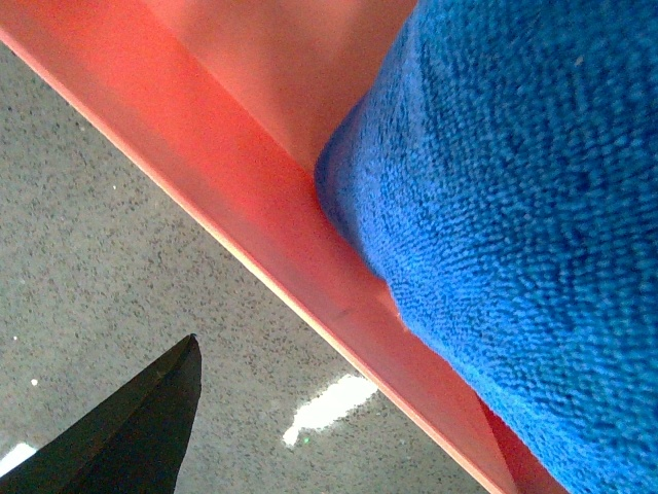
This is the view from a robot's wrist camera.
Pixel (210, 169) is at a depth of 16 cm.
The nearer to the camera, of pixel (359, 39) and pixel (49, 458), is pixel (49, 458).
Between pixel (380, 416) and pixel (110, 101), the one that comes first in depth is pixel (110, 101).
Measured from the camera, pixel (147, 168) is 13 cm away.
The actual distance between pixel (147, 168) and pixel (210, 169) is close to 3 cm.
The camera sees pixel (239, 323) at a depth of 29 cm.
